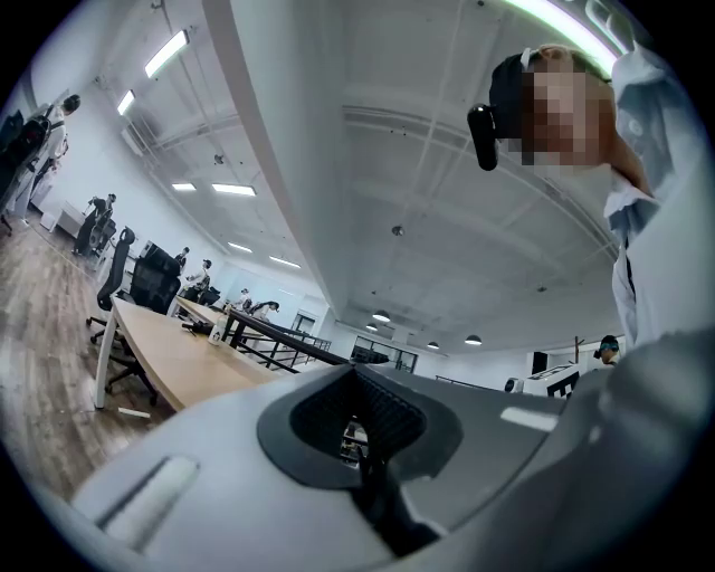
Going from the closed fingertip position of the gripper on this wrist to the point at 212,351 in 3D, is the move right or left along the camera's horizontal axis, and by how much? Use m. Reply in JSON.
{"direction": "left", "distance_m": 0.860}

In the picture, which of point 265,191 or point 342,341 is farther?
point 342,341

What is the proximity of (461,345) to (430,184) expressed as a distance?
21.177ft

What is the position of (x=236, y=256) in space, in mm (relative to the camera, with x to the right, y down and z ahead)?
(-4623, -1000, 5988)

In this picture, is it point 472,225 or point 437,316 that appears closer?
point 472,225

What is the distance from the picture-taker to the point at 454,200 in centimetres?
233.3

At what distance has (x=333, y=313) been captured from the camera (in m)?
6.485

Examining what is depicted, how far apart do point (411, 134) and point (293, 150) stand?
54.24 inches

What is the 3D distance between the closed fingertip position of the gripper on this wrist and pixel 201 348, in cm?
116.2

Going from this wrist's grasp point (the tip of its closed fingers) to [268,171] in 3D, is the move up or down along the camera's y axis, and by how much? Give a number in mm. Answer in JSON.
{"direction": "up", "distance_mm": 1005}

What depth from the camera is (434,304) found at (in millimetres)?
5709

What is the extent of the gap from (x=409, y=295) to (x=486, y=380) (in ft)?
13.709

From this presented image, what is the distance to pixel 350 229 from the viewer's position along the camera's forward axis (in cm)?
391.8

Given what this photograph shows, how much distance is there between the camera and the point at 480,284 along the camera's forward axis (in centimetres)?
378.6

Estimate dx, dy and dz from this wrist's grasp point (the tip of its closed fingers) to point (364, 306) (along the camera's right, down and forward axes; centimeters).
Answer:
(64.0, 116.0, 778.4)

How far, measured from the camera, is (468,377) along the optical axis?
5.069m

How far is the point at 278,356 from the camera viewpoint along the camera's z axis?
8.816ft

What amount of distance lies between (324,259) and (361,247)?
1651 millimetres

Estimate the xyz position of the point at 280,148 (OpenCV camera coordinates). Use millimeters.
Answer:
(-559, -1066, 1078)

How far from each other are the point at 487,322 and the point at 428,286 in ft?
9.171

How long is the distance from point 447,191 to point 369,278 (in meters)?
3.866

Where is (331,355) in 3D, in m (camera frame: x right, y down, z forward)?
(-0.153, 0.579, 1.231)

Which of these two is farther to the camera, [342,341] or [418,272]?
[342,341]

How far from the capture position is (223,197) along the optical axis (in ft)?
13.469

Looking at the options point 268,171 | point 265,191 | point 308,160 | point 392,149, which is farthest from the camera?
point 265,191

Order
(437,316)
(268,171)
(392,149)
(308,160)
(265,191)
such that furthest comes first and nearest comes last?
(437,316), (265,191), (392,149), (308,160), (268,171)

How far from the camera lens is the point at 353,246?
4.498 m
